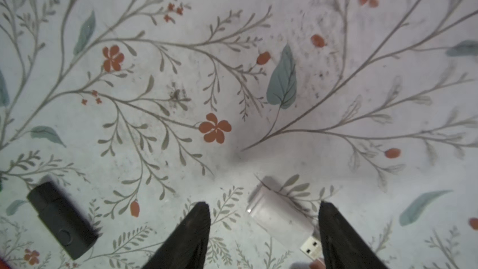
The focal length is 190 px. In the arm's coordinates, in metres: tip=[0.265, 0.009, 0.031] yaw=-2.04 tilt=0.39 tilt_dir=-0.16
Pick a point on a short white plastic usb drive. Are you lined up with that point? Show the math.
Short white plastic usb drive: pixel (278, 216)
Where the gripper would land: (269, 190)
Gap right in the picture: about 0.005 m
Gap up in the picture: about -0.017 m
Picture right, in the arm's axes = (cos(yaw), sin(yaw)) = (cos(-2.04), sin(-2.04)) = (-0.452, -0.892)
Picture up, in the arm's axes = (-sin(yaw), cos(yaw)) = (0.892, -0.452)
Move = gap right * picture right + gap up * picture up = 0.005 * (-0.452, -0.892) + (-0.017) * (0.892, -0.452) = (-0.017, 0.003) m
Goal = tip + move = (0.265, 0.009) + (-0.017, 0.003) = (0.248, 0.012) m
Distance to move = sqrt((-0.017)^2 + 0.003^2) = 0.017 m
Lined up (within 0.02 m)? 0.017 < 0.02, so yes
